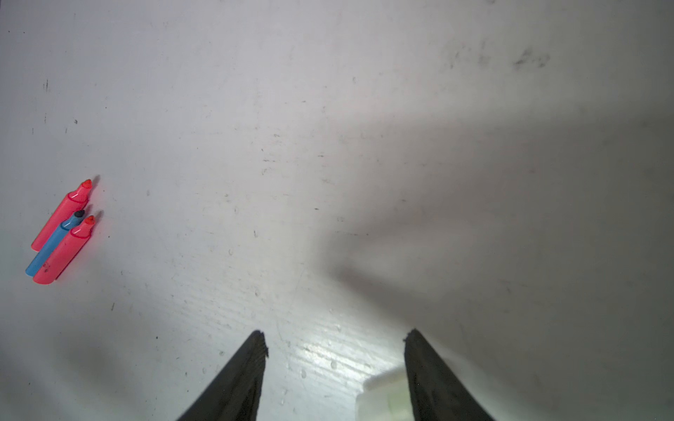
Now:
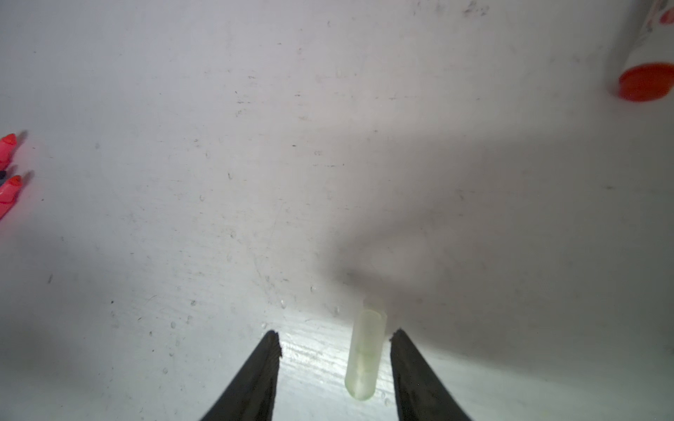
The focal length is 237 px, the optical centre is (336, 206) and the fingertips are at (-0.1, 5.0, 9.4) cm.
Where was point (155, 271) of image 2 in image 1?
[190, 316]
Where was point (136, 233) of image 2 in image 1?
[176, 277]
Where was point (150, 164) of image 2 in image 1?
[188, 214]
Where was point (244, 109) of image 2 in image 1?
[270, 168]
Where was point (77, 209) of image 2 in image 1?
[133, 249]
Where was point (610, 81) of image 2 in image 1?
out of view
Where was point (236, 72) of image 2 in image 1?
[263, 129]
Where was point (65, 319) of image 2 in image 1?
[122, 345]
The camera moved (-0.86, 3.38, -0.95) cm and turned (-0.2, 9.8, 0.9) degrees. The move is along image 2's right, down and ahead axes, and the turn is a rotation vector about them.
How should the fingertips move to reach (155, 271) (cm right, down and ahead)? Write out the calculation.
Match in image 1: (190, 316)
Lens distortion: small
Without the rotation = (190, 316) rotated by (0.2, -9.8, -0.9) degrees = (129, 333)
Shift in y = 333 - 271 = 62 px
Pixels from centre = 333 - 206 = 127 px
Depth = (focal length * move down - pixels from centre * move ahead) / shift = (237 * 3.38 - 127 * (-0.95)) / 62 = (801.06 - (-120.65)) / 62 = 921.71 / 62 = 14.9 cm
Right of the camera: about -11.4 cm
Down from the camera: about 3.8 cm
From the fingertips = (right, down, depth) - fingertips = (-11.4, 3.8, 14.9) - (-0.1, 5.0, 9.4) = (-11.3, -1.2, 5.5) cm
Between the fingers? no
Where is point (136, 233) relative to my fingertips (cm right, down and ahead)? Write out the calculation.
Match in image 1: (176, 277)
Lens distortion: small
Without the rotation = (176, 277) rotated by (0.2, -9.8, -0.9) degrees = (110, 290)
Shift in y = 290 - 233 = 57 px
Pixels from centre = 290 - 206 = 84 px
Depth = (focal length * move down - pixels from centre * move ahead) / shift = (237 * 3.38 - 84 * (-0.95)) / 57 = (801.06 - (-79.8)) / 57 = 880.86 / 57 = 15.5 cm
Right of the camera: about -13.1 cm
Down from the camera: about 1.6 cm
From the fingertips = (right, down, depth) - fingertips = (-13.1, 1.6, 15.5) - (-0.1, 5.0, 9.4) = (-13.0, -3.4, 6.1) cm
Between the fingers? no
